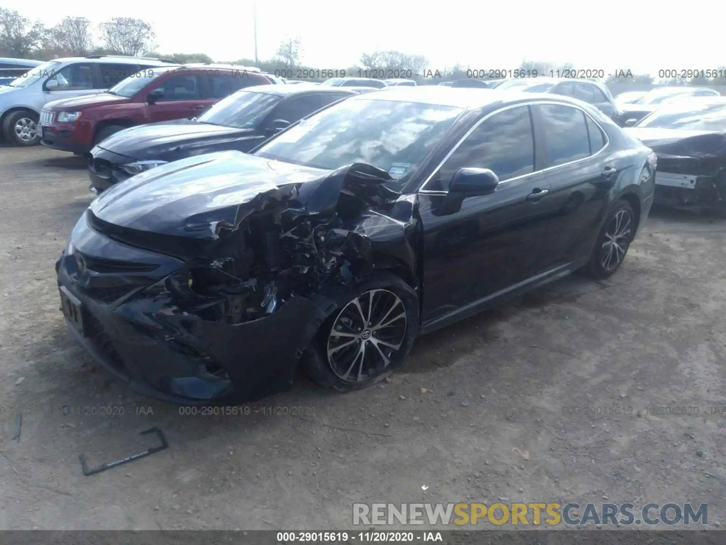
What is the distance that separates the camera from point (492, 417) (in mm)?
3506

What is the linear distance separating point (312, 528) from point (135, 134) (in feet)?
18.4

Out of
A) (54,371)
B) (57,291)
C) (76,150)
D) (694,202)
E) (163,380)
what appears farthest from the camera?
(76,150)

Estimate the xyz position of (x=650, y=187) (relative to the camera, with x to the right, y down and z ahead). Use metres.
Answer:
(2.73, -0.80, 5.69)

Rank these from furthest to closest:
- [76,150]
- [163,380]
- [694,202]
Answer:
[76,150]
[694,202]
[163,380]

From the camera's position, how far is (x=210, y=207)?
3207mm

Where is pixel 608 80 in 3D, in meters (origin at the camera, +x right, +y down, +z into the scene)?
(17.93, -14.01, 43.66)

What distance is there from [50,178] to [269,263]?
8103mm

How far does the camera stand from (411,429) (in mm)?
3354

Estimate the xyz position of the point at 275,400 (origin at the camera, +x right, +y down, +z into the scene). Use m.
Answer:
(-0.52, 0.75, 3.53)

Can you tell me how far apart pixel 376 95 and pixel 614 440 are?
118 inches

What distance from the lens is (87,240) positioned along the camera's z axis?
10.8ft

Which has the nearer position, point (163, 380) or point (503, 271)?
point (163, 380)

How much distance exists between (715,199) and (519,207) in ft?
16.1

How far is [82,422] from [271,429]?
1.03 meters

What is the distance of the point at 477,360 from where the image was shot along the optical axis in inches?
162

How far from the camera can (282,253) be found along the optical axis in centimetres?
306

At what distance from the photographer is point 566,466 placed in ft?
10.3

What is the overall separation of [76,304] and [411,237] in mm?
1872

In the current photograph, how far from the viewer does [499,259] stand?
13.7 feet

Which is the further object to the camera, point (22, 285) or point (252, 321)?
point (22, 285)

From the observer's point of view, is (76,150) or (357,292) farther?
(76,150)

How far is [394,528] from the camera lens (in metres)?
2.73
